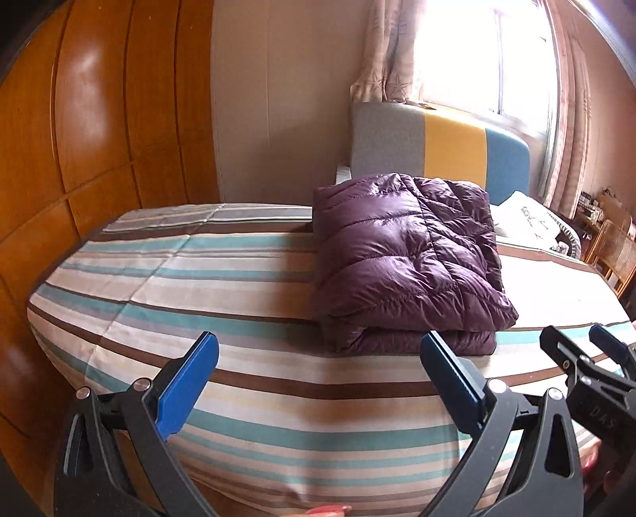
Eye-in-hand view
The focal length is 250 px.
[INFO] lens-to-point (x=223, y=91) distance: 122.5cm
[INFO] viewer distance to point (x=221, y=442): 16.5cm
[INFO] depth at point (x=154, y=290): 33.3cm
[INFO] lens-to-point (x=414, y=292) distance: 21.5cm
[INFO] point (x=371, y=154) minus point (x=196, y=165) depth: -23.2cm
